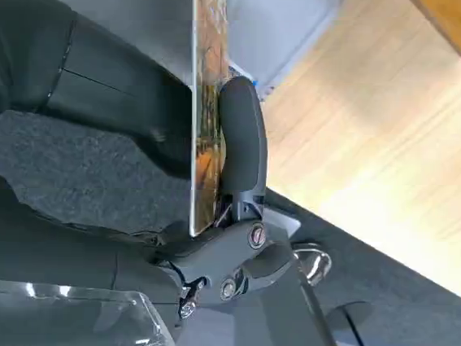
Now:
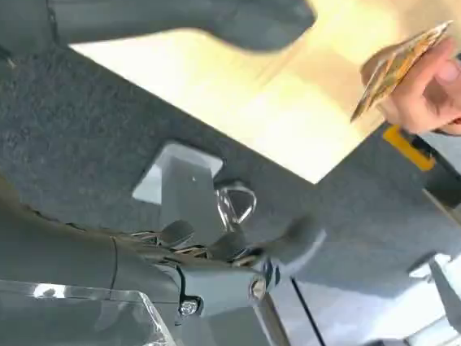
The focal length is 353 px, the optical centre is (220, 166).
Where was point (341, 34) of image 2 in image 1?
out of view
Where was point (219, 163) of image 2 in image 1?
[297, 223]
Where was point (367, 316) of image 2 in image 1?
out of view
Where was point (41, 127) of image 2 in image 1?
[119, 183]
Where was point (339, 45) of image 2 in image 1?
out of view
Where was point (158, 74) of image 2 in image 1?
[358, 206]
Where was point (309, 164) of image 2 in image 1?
out of view
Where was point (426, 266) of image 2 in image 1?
out of view
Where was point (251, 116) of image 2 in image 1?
[450, 247]
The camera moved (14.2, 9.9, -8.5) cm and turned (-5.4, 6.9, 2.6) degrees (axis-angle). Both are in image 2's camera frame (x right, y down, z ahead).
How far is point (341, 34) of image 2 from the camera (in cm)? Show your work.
In image 1: out of view, so can't triangulate
Depth by eye ≈ 40.6 cm
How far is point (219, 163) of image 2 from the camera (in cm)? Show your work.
In image 1: (297, 223)
Lens distortion: small
Corrected for the turn = (297, 223) rotated by (5.4, -6.9, -2.6) degrees = (255, 186)
Parallax in x = 255 - 219 = 36 px
Pixels from centre = 255 - 220 = 35 px
Depth = (focal length * move right - pixels from centre * move ahead) / parallax = (353 * 14.2 - 35 * (-8.5)) / 36 = (5012.6 - (-297.5)) / 36 = 5310.1 / 36 = 147.5 cm
